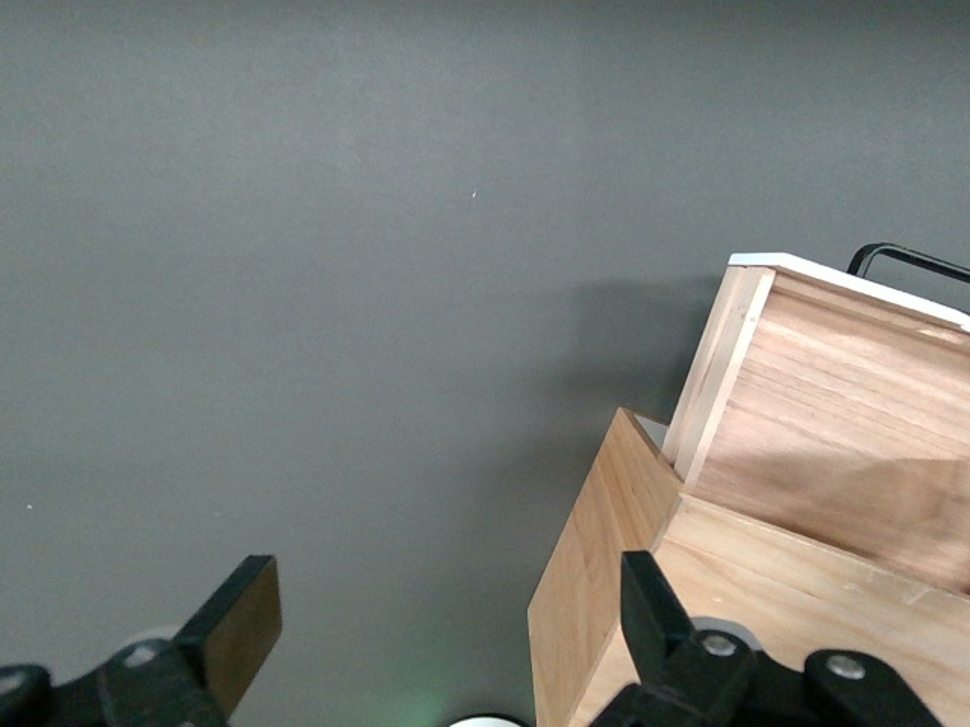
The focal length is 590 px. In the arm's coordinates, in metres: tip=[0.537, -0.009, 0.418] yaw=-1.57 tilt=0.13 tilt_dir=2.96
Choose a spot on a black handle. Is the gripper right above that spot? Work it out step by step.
Black handle: pixel (867, 253)
Spot straight below the gripper: (489, 339)
Offset right in the image ≈ 0.282 m
Offset up in the image ≈ 0.083 m
Image right, in the arm's axes = (cos(yaw), sin(yaw)) = (cos(-1.57), sin(-1.57)) = (0.001, -1.000)
Image up, in the arm's axes = (-sin(yaw), cos(yaw)) = (1.000, 0.001)
Move = offset right × image right + offset up × image up = 0.282 × (0.001, -1.000) + 0.083 × (1.000, 0.001) = (0.083, -0.282) m
Goal = tip + move = (0.537, -0.009) + (0.083, -0.282) = (0.620, -0.291) m
Distance to move = √(0.083² + (-0.282)²) = 0.294 m
Lined up (within 0.02 m)? 0.294 ≥ 0.02, so no
